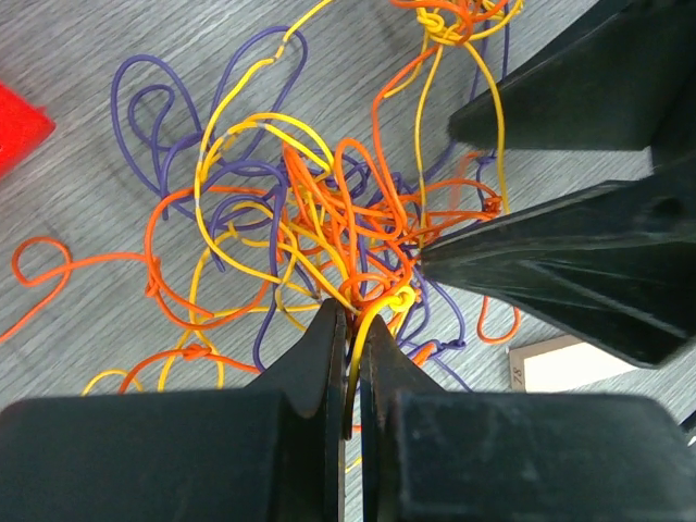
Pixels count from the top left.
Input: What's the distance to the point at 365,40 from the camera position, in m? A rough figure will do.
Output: ~0.20 m
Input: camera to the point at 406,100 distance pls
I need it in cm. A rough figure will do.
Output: ~21 cm
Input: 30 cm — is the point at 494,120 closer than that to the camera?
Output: yes
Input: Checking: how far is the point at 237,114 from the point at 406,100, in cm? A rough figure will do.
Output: ~7 cm
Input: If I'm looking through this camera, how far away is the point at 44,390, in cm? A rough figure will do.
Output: ~19 cm
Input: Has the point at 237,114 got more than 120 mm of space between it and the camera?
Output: yes
